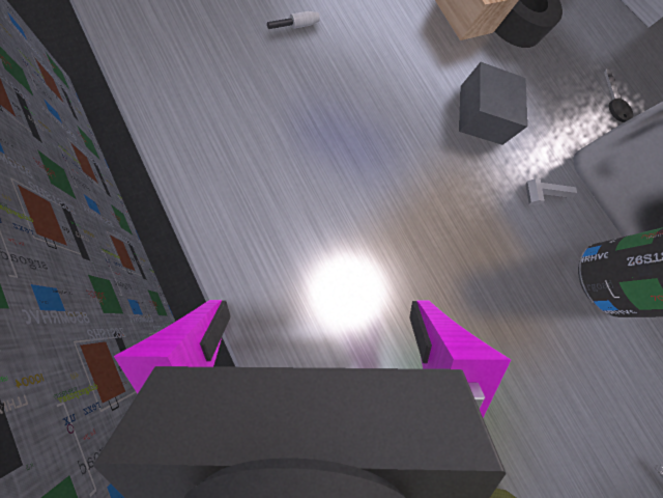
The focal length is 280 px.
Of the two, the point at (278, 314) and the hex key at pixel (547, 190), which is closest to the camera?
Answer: Closer: the point at (278, 314)
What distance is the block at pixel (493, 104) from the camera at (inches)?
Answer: 7.6 inches.
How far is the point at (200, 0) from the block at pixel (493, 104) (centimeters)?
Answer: It's about 20.8 centimeters.
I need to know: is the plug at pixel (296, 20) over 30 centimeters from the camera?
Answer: no
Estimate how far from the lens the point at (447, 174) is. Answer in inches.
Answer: Around 7.8 inches.
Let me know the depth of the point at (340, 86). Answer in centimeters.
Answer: It's 19.5 centimeters away.
